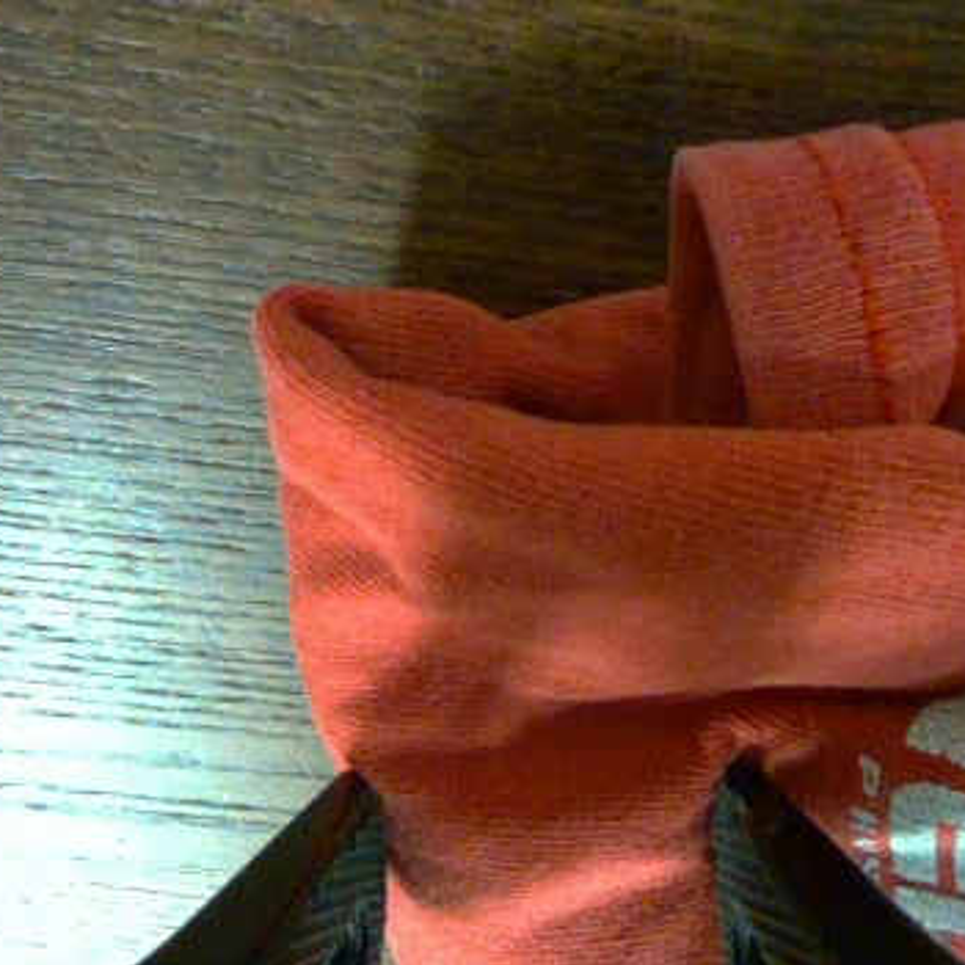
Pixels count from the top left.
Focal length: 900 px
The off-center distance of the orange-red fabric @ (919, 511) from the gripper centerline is 3.0 centimetres to the right.
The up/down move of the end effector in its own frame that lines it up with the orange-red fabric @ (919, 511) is 4.0 centimetres up.
